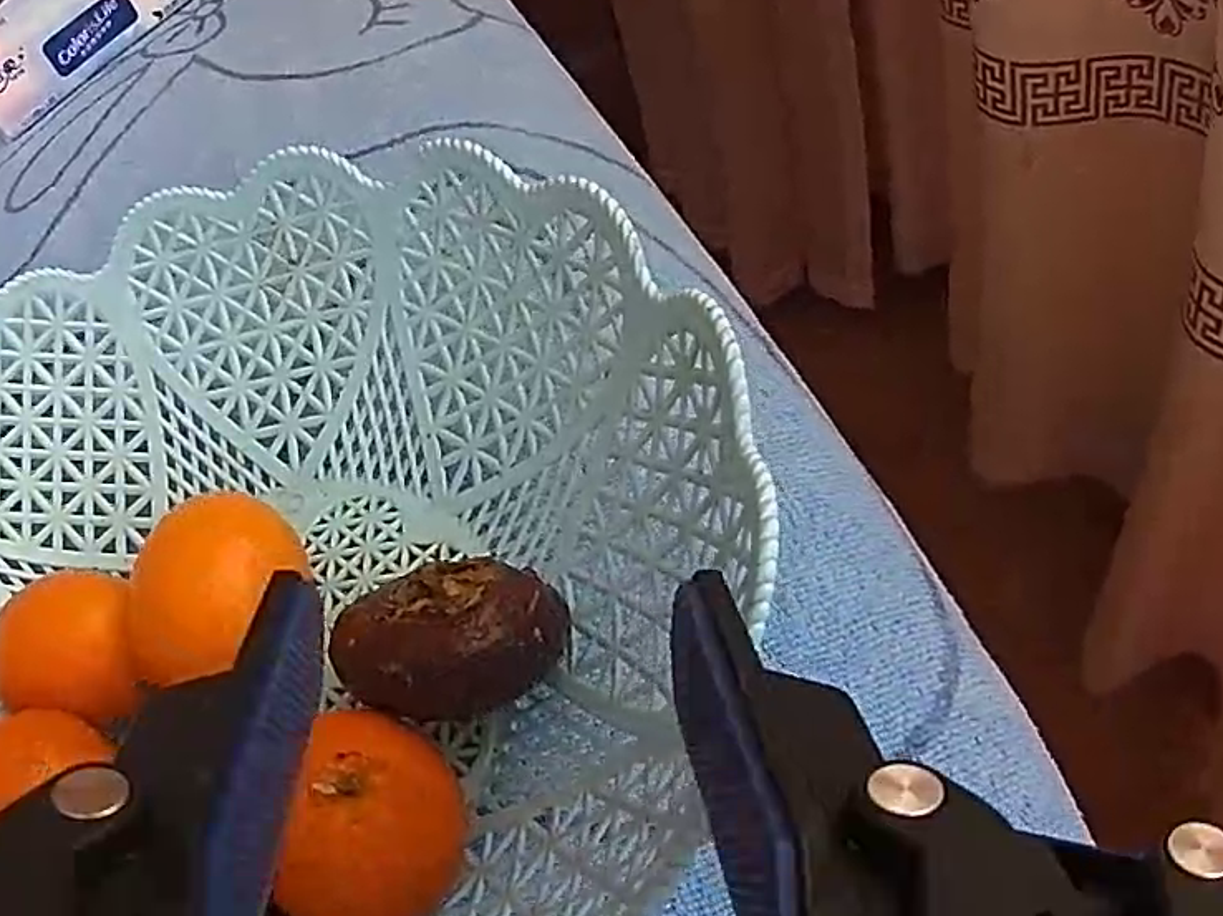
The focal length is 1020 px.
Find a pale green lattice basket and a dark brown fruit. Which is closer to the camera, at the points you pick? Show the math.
Pale green lattice basket: at (438, 355), depth ≈ 22.9 cm
Dark brown fruit: at (458, 638), depth ≈ 16.2 cm
Compare the depths: 16.2 < 22.9
Answer: dark brown fruit
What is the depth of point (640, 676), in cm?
16.0
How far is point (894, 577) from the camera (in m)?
0.184
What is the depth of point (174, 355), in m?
0.250
